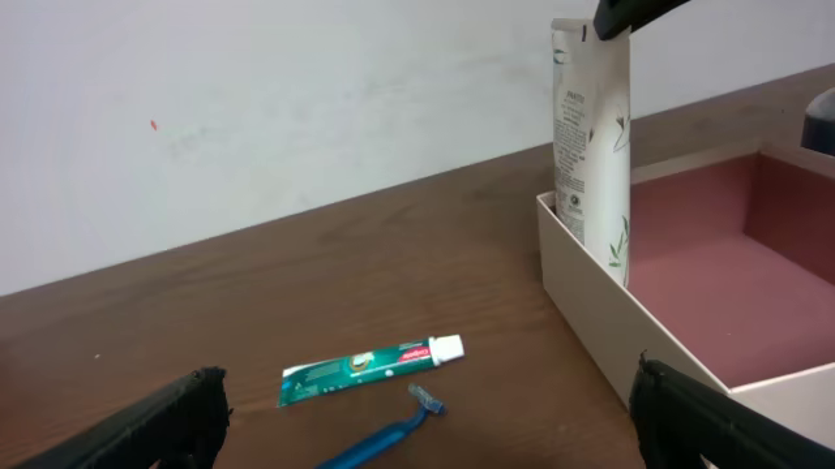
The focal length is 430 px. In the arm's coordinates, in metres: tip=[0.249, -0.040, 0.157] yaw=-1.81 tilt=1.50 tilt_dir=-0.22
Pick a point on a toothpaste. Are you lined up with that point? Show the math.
Toothpaste: at (311, 379)
Going straight down, the gripper lands: below the image
Gap right in the image: about -0.115 m
Gap up in the image: about 0.157 m
Image right, in the arm's axes = (cos(yaw), sin(yaw)) = (cos(-1.81), sin(-1.81)) = (-0.237, -0.972)
Image up, in the arm's axes = (-sin(yaw), cos(yaw)) = (0.972, -0.237)
Move = gap right * image right + gap up * image up = -0.115 * (-0.237, -0.972) + 0.157 * (0.972, -0.237) = (0.180, 0.075) m
New position = tip + move = (0.249, -0.040) + (0.180, 0.075) = (0.429, 0.035) m
Distance to move = sqrt(0.180^2 + 0.075^2) = 0.195 m
Lined up (within 0.02 m)? 0.195 >= 0.02, so no
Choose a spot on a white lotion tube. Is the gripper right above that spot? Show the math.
White lotion tube: at (590, 59)
Going straight down, the gripper lands: below the image
Gap right in the image: about 0.096 m
Gap up in the image: about 0.175 m
Image right, in the arm's axes = (cos(yaw), sin(yaw)) = (cos(-1.81), sin(-1.81)) = (-0.237, -0.972)
Image up, in the arm's axes = (-sin(yaw), cos(yaw)) = (0.972, -0.237)
Move = gap right * image right + gap up * image up = 0.096 * (-0.237, -0.972) + 0.175 * (0.972, -0.237) = (0.147, -0.135) m
New position = tip + move = (0.249, -0.040) + (0.147, -0.135) = (0.396, -0.175) m
Distance to move = sqrt(0.147^2 + (-0.135)^2) = 0.200 m
Lined up (within 0.02 m)? 0.200 >= 0.02, so no
